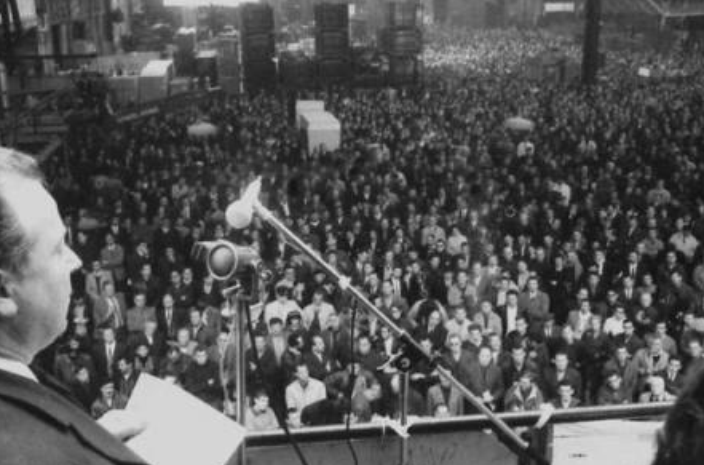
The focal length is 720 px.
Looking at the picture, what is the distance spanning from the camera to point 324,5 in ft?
86.8

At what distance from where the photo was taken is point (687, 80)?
2443cm

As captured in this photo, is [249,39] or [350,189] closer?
[350,189]

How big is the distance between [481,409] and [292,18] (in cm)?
4909

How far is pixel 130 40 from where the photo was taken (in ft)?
117

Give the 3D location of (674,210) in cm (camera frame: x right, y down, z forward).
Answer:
(559, -42, 1300)

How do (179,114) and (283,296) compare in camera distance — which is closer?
(283,296)

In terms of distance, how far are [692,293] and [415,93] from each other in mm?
15203

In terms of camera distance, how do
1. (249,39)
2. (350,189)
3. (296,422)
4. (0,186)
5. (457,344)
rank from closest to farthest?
(0,186), (296,422), (457,344), (350,189), (249,39)

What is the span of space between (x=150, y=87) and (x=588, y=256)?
18.4m

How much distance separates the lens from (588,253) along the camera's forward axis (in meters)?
11.3

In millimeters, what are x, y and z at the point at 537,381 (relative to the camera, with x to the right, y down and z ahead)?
(1931, 1543, 7897)

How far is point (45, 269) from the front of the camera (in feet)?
4.51

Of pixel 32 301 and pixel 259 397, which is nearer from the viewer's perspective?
pixel 32 301

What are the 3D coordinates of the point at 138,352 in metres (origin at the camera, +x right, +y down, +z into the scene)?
(-2.49, 1.38, 8.31)

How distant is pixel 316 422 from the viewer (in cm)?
689

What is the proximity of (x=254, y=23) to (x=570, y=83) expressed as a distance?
1105 centimetres

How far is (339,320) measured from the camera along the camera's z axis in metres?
9.13

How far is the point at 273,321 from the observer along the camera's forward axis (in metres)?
8.49

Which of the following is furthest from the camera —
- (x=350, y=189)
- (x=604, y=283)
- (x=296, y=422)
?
(x=350, y=189)

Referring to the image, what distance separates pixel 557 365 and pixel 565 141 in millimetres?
9673

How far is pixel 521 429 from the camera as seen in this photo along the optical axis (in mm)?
2531

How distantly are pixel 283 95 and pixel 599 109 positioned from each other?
10210 mm
